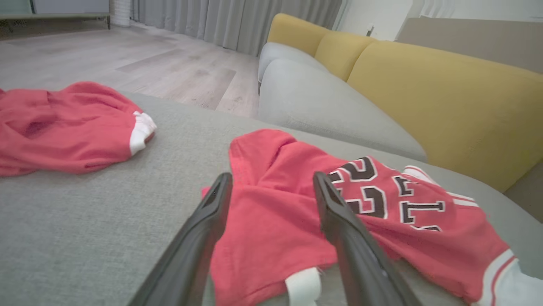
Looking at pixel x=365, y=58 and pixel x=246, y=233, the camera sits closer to pixel x=246, y=233.
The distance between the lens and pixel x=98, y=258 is 0.14 m.
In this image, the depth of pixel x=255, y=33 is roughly 3.31 m.
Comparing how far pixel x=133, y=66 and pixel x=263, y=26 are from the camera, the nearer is pixel x=133, y=66.
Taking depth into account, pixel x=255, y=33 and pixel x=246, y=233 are 3.81 m apart.
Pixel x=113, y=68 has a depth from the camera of 1.37 m.
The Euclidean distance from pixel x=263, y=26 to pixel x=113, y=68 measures 2.61 m.
